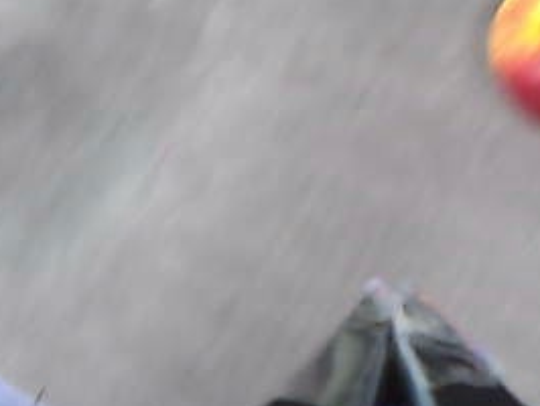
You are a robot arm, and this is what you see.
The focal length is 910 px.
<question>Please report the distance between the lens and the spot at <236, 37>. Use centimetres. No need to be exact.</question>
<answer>Approximately 54 centimetres.</answer>
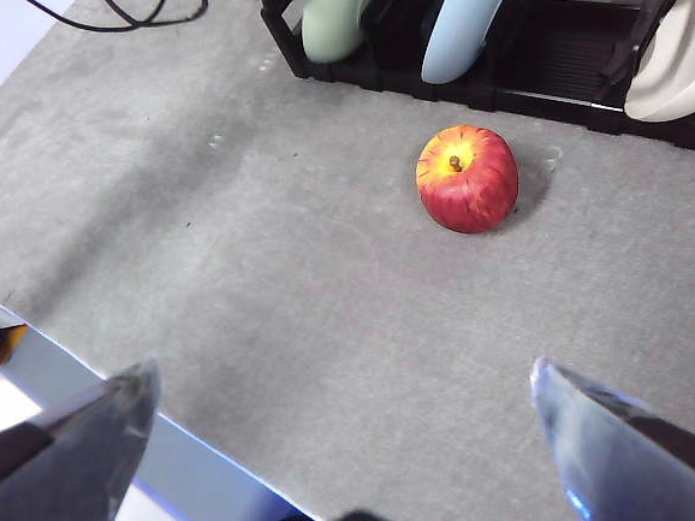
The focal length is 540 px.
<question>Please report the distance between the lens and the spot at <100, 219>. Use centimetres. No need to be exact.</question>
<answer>Approximately 57 centimetres.</answer>
